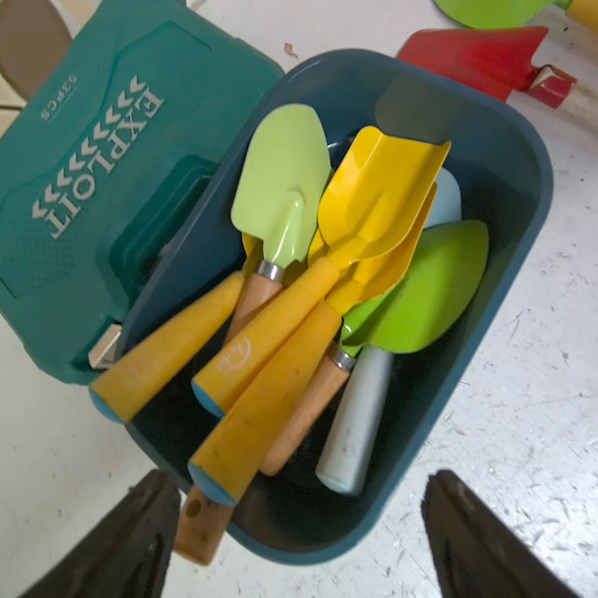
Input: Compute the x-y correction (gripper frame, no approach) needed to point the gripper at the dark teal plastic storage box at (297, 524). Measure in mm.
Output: 2 millimeters to the left, then 89 millimeters down
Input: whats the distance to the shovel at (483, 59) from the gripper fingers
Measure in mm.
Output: 273 millimeters
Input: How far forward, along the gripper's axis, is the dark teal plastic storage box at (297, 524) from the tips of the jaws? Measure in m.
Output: 0.043 meters
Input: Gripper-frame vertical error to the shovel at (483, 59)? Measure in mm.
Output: 122 millimeters up
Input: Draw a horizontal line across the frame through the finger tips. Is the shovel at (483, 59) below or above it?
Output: above
